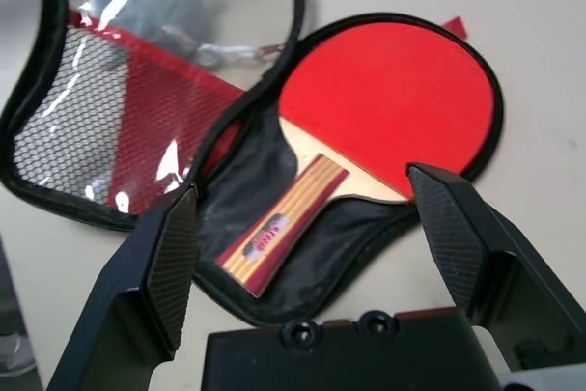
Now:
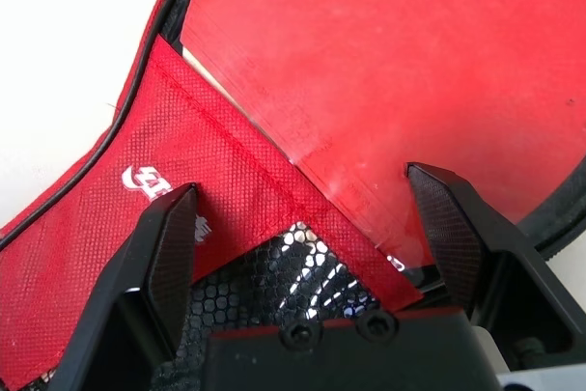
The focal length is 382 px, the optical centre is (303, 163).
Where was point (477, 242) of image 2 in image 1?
on the gripper
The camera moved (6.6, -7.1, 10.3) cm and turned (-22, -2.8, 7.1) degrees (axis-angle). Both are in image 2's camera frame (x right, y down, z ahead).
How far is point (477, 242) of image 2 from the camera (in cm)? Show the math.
Same point in image 1: it moves with the camera, so can't triangulate
Depth by eye ≈ 8.7 cm
